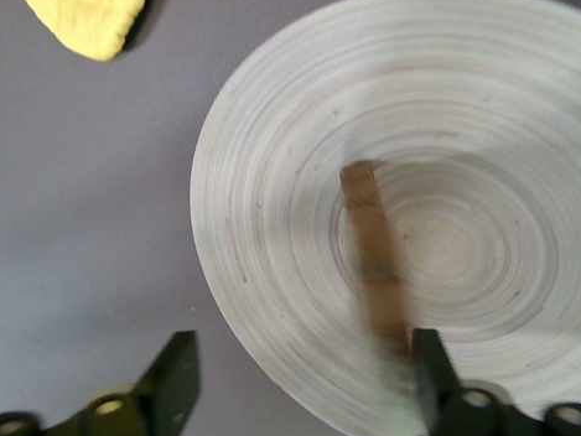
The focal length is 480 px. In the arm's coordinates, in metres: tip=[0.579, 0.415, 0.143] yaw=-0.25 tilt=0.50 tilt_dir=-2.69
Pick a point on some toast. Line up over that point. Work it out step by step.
Toast: at (372, 239)
Spot straight below the gripper: (359, 259)
Offset right in the picture ~ 0.003 m
Offset up in the picture ~ 0.006 m
Picture right, in the arm's axes = (cos(yaw), sin(yaw)) = (cos(-0.25), sin(-0.25)) = (0.969, -0.247)
Picture up, in the arm's axes = (-sin(yaw), cos(yaw)) = (0.247, 0.969)
Move = offset right * picture right + offset up * picture up = 0.003 * (0.969, -0.247) + 0.006 * (0.247, 0.969) = (0.004, 0.005) m
Target = tip + move = (0.579, 0.415) + (0.004, 0.005) = (0.583, 0.420) m
Length of the move = sqrt(0.004**2 + 0.005**2) = 0.006 m
Lined up to begin with (within 0.02 m)? 0.006 < 0.02, so yes
